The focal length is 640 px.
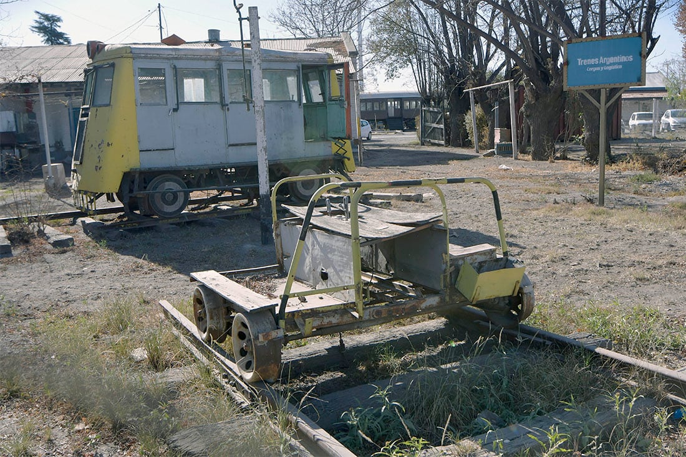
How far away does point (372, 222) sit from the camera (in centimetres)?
516

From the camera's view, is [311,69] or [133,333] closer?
[133,333]

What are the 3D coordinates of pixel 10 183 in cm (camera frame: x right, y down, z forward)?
(-970, -130, 1864)

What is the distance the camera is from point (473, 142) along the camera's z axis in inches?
1133

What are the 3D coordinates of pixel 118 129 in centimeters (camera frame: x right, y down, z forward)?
(-369, -163, 1051)

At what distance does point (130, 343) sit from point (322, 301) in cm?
171

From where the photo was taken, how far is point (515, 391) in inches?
166

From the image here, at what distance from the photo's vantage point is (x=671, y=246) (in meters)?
8.26

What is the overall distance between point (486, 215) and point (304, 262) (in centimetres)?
655

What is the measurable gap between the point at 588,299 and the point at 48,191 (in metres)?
15.0

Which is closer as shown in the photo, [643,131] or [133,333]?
[133,333]

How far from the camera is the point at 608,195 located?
42.2 ft

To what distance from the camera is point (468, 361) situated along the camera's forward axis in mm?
4574

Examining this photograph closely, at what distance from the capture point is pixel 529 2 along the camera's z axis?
19234 millimetres

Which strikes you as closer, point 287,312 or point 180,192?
point 287,312

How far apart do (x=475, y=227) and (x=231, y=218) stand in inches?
183

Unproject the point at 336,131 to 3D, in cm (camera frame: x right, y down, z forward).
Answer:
(-13, -191, 1260)

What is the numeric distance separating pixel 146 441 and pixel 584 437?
8.02ft

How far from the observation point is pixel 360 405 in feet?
13.5

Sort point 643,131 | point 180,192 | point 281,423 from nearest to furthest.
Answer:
point 281,423 < point 180,192 < point 643,131

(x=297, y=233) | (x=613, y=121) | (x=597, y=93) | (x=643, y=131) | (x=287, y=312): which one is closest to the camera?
(x=287, y=312)

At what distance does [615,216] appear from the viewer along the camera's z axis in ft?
33.5

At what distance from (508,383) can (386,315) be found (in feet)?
3.12
